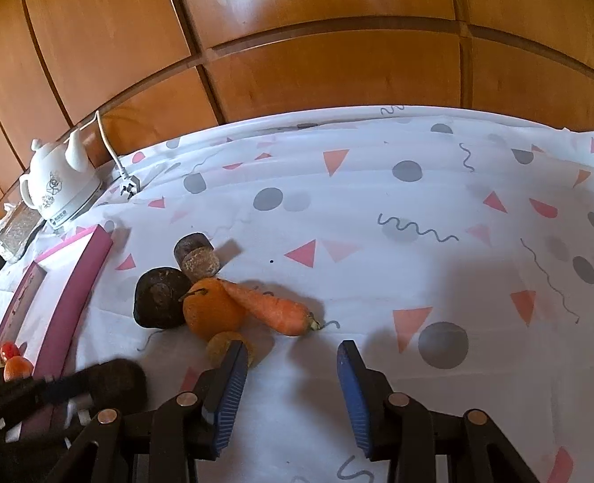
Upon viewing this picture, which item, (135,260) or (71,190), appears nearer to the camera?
(135,260)

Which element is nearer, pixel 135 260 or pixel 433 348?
pixel 433 348

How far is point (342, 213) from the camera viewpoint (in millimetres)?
235

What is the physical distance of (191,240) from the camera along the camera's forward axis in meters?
0.200

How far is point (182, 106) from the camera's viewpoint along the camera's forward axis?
0.407 metres

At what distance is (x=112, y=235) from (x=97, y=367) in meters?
0.201

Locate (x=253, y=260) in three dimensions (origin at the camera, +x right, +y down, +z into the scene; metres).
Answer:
(-0.034, 0.015, 0.216)

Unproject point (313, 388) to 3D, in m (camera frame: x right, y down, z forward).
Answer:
(0.009, 0.078, 0.131)

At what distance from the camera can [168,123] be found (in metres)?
0.432

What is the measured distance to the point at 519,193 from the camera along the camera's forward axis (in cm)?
20.6

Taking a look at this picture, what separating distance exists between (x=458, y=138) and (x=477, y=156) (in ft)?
0.272

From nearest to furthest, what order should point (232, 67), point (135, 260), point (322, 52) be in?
point (135, 260) < point (322, 52) < point (232, 67)

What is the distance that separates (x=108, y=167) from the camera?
0.470 metres

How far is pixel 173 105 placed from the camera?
0.405m

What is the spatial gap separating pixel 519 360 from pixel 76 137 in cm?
64.6

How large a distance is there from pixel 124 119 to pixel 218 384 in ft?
1.821

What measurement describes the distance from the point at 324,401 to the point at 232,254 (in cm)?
14.2

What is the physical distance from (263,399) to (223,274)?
0.107 m

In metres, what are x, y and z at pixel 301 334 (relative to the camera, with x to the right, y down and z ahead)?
(0.003, 0.054, 0.154)

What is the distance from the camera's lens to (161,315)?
169 mm

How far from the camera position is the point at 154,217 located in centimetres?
29.8

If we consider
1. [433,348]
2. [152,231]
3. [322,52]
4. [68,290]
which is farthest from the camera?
[322,52]

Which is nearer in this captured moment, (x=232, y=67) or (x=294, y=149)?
(x=294, y=149)
